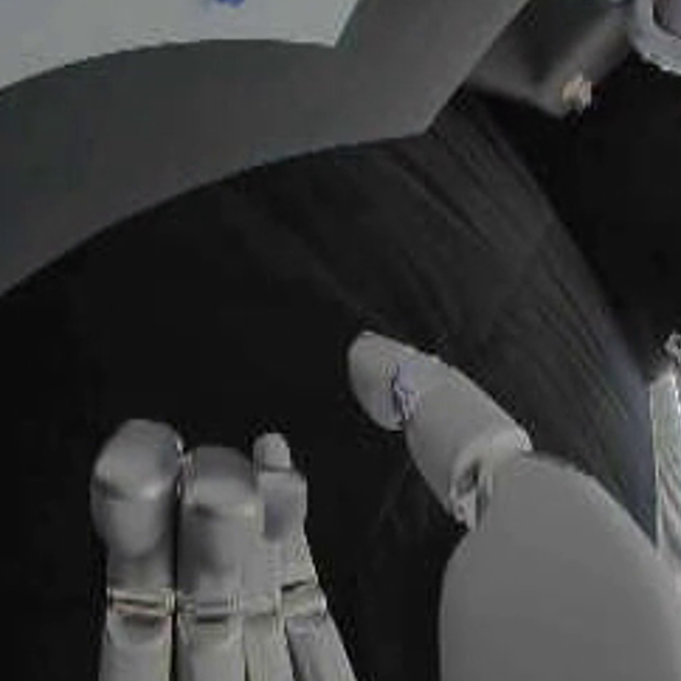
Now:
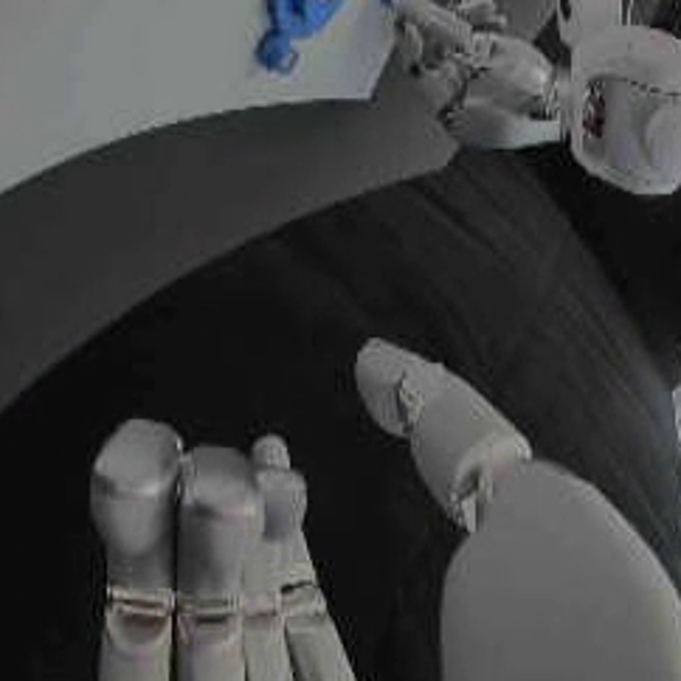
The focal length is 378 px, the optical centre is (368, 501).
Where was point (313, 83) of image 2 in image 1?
[271, 20]
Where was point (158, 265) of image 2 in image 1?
[106, 204]
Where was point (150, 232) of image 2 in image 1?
[96, 167]
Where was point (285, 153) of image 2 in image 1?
[244, 95]
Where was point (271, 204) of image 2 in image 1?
[230, 149]
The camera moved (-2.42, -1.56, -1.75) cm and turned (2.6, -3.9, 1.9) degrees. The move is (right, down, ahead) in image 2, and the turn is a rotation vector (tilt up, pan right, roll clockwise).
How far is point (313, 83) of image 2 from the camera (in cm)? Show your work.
Same point in image 1: (271, 20)
Lens distortion: too large to triangulate
Estimated depth ≈ 22.9 cm
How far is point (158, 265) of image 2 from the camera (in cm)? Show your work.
Same point in image 1: (106, 204)
Lens distortion: too large to triangulate
Estimated depth ≈ 26.0 cm
